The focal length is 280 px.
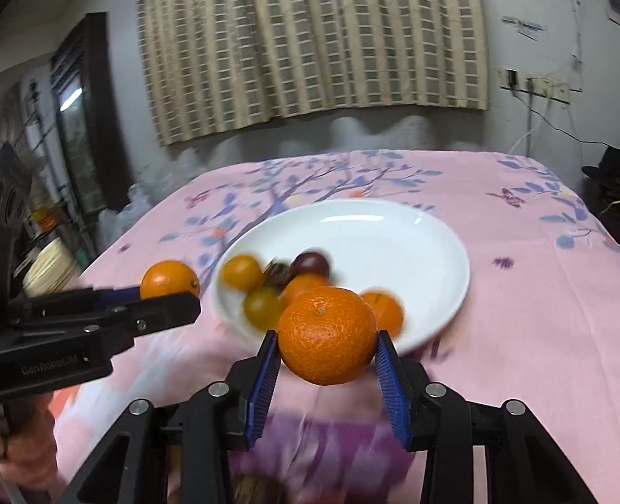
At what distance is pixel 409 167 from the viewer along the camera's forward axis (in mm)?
514

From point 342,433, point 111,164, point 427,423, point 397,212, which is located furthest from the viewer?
point 111,164

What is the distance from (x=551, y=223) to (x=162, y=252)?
60.1cm

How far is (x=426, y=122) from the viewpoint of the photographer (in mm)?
900

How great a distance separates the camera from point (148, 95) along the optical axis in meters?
1.029

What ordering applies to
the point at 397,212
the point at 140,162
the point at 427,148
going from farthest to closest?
the point at 140,162 → the point at 427,148 → the point at 397,212

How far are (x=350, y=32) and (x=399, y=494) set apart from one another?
1075mm

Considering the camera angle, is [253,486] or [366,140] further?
[366,140]

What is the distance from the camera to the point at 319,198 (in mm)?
454

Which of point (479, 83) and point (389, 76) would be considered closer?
point (479, 83)

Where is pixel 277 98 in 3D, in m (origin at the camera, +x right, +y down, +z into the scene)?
(-0.121, -0.546, 0.873)

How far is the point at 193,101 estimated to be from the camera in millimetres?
1011

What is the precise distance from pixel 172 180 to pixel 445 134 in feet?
3.823

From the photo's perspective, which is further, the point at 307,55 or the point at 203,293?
the point at 307,55

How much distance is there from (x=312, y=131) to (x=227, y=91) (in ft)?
1.259

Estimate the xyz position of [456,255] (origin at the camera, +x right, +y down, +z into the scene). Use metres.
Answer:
(0.143, 0.002, 0.245)

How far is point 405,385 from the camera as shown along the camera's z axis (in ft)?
0.254

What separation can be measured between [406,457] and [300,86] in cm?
99.5

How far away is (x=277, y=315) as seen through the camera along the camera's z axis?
0.219 metres

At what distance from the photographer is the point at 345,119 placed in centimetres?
98.7

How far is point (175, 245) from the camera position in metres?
0.423

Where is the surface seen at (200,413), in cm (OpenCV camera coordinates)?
(-3.2, 4.5, 6.4)

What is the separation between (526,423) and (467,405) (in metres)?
0.021
